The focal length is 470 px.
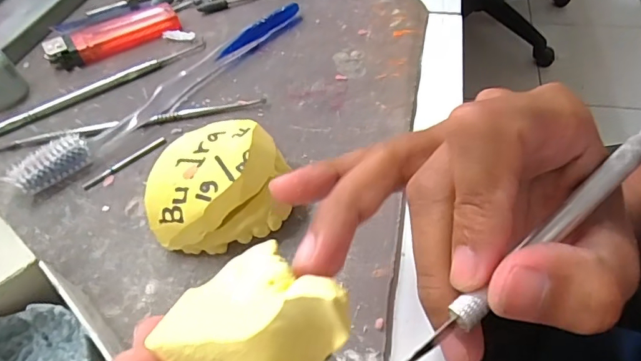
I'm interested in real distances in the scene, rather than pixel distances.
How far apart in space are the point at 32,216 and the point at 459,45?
10.92 inches

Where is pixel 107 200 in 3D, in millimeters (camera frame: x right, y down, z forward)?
(-101, 9, 239)

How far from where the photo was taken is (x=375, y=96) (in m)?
0.264

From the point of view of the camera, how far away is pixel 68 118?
0.277 metres

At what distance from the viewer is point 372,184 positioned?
0.146 meters

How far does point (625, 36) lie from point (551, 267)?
164.9 centimetres

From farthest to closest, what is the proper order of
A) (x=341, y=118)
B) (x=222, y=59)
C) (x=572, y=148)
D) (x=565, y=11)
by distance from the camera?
(x=565, y=11) > (x=222, y=59) > (x=341, y=118) > (x=572, y=148)

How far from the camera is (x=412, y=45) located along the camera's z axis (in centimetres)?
28.9

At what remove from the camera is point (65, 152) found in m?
0.244

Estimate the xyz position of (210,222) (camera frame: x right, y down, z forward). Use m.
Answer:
(-0.044, 0.017, 0.197)

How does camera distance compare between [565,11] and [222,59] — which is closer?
[222,59]

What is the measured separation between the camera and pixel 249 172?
0.647ft

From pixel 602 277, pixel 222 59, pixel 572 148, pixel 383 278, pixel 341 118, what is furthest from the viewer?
pixel 222 59

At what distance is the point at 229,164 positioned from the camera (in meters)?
0.198

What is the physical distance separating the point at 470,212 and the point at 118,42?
0.889 ft

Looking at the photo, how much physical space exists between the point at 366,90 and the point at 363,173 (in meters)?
0.132

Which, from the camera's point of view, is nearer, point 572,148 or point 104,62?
point 572,148

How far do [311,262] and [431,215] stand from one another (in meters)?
0.037

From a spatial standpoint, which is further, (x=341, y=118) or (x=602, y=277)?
(x=341, y=118)

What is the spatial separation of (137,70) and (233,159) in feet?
0.419

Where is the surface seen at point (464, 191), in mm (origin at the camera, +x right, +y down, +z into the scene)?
(39, 3, 122)

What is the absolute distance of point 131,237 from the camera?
8.88 inches

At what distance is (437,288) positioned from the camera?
0.130 metres
